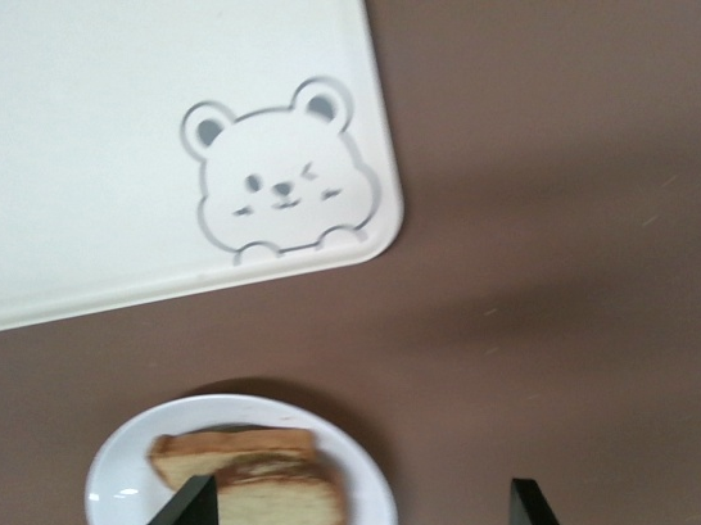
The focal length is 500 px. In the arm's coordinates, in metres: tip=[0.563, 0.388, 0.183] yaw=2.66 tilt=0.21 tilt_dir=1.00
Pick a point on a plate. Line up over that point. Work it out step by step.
Plate: at (125, 493)
Where the gripper would land: (387, 309)
Gap right in the picture ≈ -0.198 m
Gap up in the picture ≈ -0.135 m
Picture right, in the arm's axes = (cos(yaw), sin(yaw)) = (cos(2.66), sin(2.66)) = (-0.886, 0.463)
Picture up, in the arm's axes = (-sin(yaw), cos(yaw)) = (-0.463, -0.886)
Move = gap right × picture right + gap up × picture up = -0.198 × (-0.886, 0.463) + (-0.135) × (-0.463, -0.886) = (0.238, 0.028) m
Goal = tip + move = (0.563, 0.388) + (0.238, 0.028) = (0.801, 0.416) m
Distance to move = √(0.238² + 0.028²) = 0.240 m
Lined up before the move (within 0.02 m)? 0.240 ≥ 0.02, so no
